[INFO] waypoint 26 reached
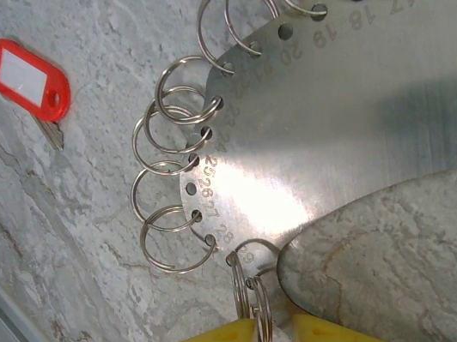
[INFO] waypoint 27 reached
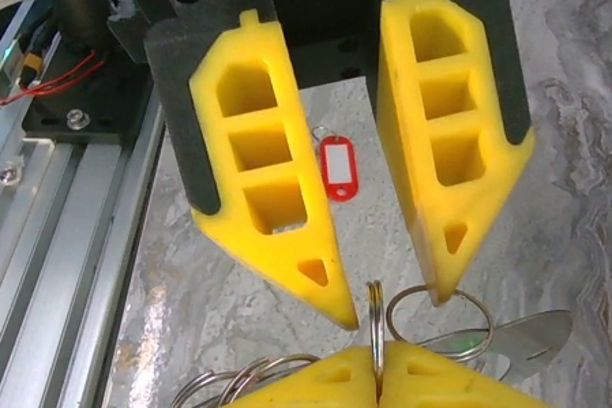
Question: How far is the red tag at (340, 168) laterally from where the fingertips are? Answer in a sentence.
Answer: That's 2.1 centimetres left.

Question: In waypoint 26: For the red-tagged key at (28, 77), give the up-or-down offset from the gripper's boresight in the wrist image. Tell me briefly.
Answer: 6.2 centimetres up relative to the gripper axis.

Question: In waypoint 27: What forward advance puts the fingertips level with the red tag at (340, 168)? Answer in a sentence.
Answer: That'd be 23.6 centimetres.

